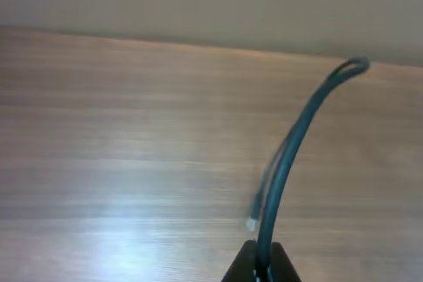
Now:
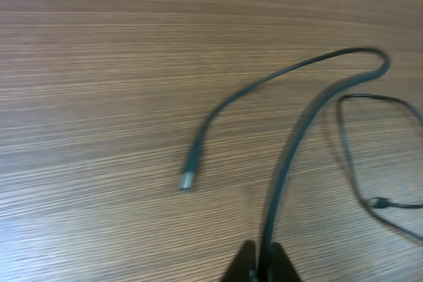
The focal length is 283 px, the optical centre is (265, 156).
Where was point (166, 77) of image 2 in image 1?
[318, 164]
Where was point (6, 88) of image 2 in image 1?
[224, 161]
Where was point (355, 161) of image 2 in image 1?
out of view
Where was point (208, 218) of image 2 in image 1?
[335, 278]
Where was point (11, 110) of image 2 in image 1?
[225, 177]
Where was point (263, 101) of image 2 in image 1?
[389, 192]
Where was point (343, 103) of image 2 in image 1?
out of view
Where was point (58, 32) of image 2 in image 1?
[255, 126]
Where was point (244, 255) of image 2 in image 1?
on the gripper
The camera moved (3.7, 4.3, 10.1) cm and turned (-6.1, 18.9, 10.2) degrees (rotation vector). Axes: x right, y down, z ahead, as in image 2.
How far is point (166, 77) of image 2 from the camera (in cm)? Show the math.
In image 1: (318, 164)
Lens distortion: small
With the camera's turn undone = (318, 164) rotated by (6.1, -18.9, -10.2) degrees = (222, 133)
Shift in x = 222 − 166 = 56 px
Pixels from centre = 222 − 265 = -43 px
Depth = (focal length × move right − pixels from centre × move ahead) ÷ shift = (283 × 3.7 − (-43) × 10.1) ÷ 56 = (1047.1 − (-434.3)) ÷ 56 = 1481.4 ÷ 56 = 26.5 cm
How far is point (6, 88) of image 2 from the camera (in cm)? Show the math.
In image 1: (224, 161)
Lens distortion: small
With the camera's turn undone = (224, 161) rotated by (6.1, -18.9, -10.2) degrees = (119, 147)
Shift in x = 119 − 6 = 113 px
Pixels from centre = 119 − 265 = -146 px
Depth = (focal length × move right − pixels from centre × move ahead) ÷ shift = (283 × 3.7 − (-146) × 10.1) ÷ 113 = (1047.1 − (-1474.6)) ÷ 113 = 2521.7 ÷ 113 = 22.3 cm
